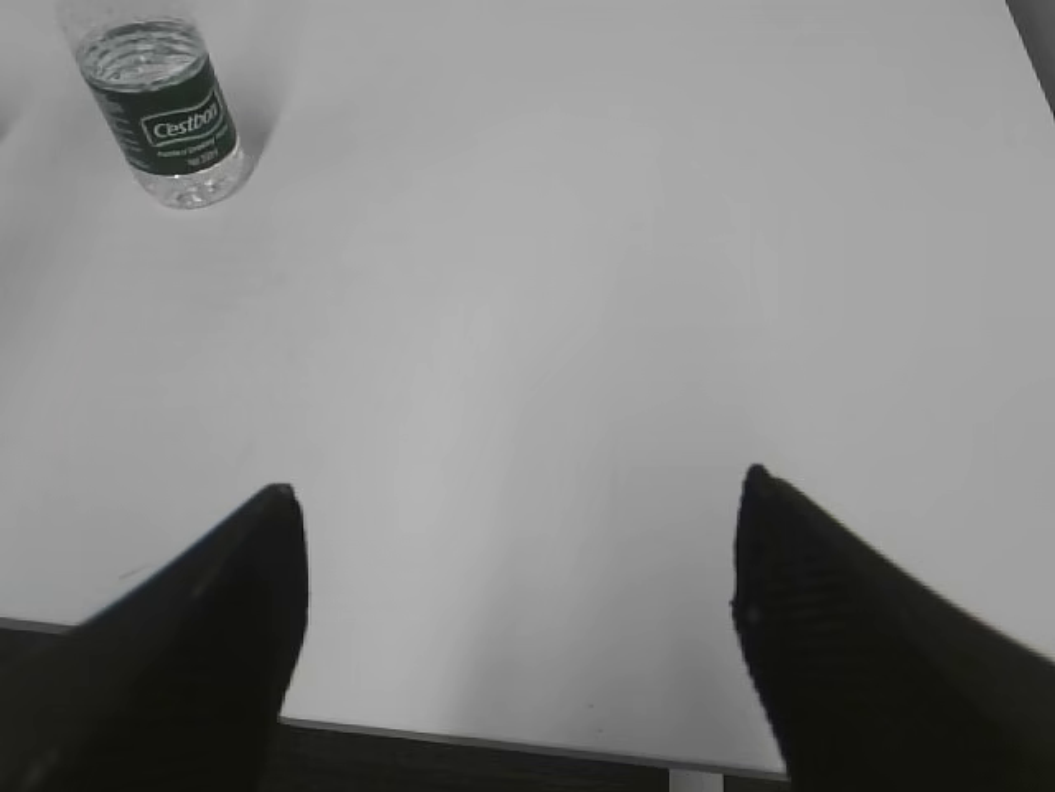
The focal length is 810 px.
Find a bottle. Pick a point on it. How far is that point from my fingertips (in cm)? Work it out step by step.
Where the fingertips would meet: pixel (523, 535), depth ≈ 12.1 cm
Bottle: pixel (140, 53), depth ≈ 37.9 cm
Ahead = object depth - fingertip depth = 37.9 - 12.1 = 25.8 cm
Right of the fingertips ≈ -18.0 cm
Down from the fingertips ≈ -17.0 cm
Total distance = √(ahead² + right² + down²) = √(25.8² + (-18.0)² + (-17.0)²) = 35.8 cm
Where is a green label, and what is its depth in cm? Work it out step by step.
Position in the image: (173, 131)
Edges: (115, 134), (226, 110)
Size in the image = √((226 - 115)² + (134 - 110)²) = 114 px
Actual size ≈ 5.7 cm
Depth = focal length × actual size / size in the image = 810 × 5.7 / 114 = 40.5 cm
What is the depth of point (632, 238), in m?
0.45
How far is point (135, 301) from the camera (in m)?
0.43
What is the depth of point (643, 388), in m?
0.40
